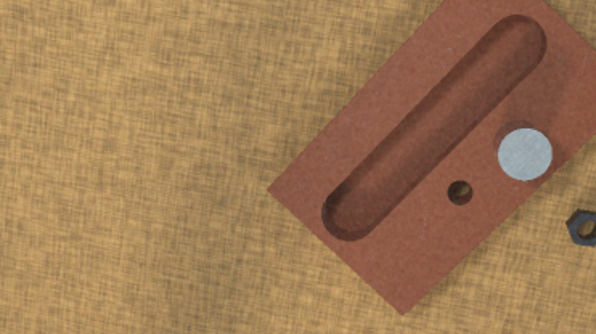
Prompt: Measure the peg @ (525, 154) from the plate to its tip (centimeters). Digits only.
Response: 3.0

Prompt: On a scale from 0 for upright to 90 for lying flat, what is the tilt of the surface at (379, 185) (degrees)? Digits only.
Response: 90

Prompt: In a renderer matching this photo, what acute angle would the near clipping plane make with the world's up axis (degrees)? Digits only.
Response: 74

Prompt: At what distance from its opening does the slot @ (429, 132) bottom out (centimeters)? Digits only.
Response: 2.0

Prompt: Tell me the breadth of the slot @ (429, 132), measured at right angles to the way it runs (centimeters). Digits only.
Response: 3.3

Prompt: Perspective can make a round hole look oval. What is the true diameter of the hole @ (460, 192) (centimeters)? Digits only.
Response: 1.5

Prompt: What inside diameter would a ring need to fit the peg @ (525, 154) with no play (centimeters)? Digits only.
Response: 2.8

